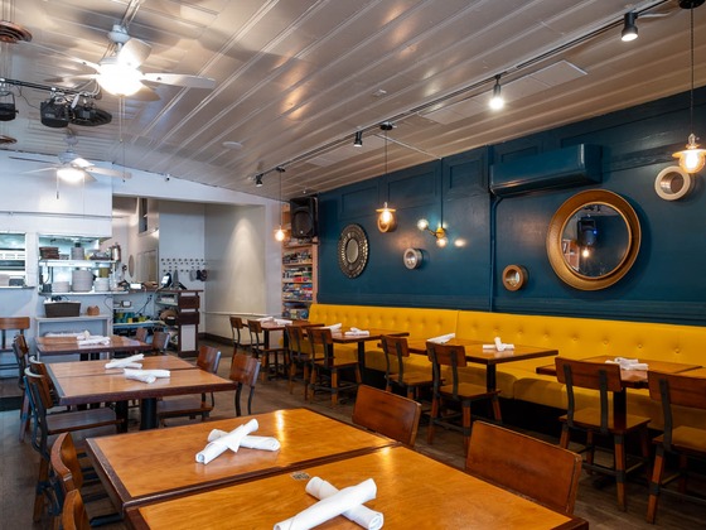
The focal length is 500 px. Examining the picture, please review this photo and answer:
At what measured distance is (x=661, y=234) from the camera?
454cm

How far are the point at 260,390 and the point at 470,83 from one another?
4.72 m

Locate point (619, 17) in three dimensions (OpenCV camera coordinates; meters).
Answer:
(1.77, -1.65, 3.31)

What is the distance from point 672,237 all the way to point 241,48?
161 inches

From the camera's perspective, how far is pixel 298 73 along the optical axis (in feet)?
15.1

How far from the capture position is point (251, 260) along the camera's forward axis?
1066cm

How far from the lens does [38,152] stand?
27.2 ft

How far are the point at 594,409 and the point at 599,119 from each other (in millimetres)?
2858

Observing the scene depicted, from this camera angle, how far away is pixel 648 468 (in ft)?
12.3

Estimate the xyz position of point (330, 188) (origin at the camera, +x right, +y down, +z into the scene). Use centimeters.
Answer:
(-40, -138, 908)

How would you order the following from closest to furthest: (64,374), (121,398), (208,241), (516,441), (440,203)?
1. (516,441)
2. (121,398)
3. (64,374)
4. (440,203)
5. (208,241)

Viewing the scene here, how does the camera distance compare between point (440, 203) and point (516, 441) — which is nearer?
point (516, 441)

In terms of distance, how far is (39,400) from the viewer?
2.99 metres

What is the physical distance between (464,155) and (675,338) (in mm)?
3295

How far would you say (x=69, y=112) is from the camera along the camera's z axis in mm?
4964

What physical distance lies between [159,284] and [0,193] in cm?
409

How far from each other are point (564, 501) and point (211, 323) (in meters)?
12.0

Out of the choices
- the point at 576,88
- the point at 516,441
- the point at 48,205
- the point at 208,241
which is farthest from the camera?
the point at 208,241

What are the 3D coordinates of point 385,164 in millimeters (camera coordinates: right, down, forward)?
(477, -1481, 7422)

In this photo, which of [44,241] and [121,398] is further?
[44,241]

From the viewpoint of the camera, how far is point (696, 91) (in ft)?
13.9

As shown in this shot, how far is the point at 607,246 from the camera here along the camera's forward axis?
16.2 ft

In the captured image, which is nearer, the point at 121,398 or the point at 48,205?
the point at 121,398
